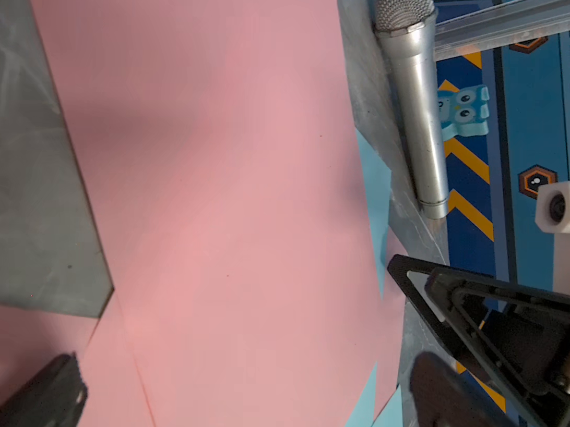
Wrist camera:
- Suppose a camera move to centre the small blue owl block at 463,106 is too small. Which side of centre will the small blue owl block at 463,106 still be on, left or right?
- right
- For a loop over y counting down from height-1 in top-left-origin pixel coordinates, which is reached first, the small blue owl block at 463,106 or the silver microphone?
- the small blue owl block
